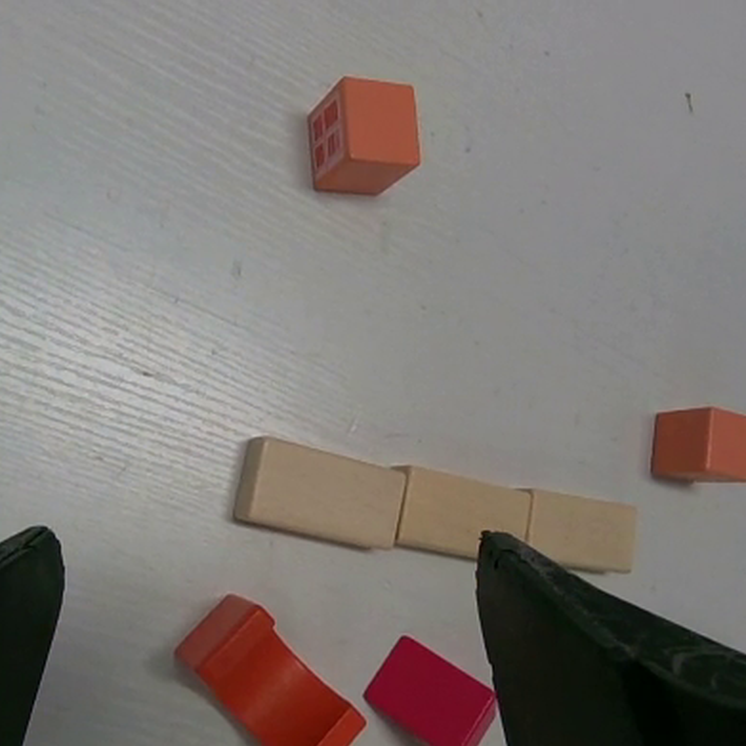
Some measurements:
<question>Are both of these false from the camera's view: 'the magenta block @ (432, 703) is right of the gripper' and 'the gripper is left of the magenta block @ (432, 703)'?</question>
<answer>no</answer>
<question>If the red arch block @ (271, 689) slid into the magenta block @ (432, 703), which way would the magenta block @ (432, 703) get knocked from the camera's view, right or left?</question>
<answer>right</answer>
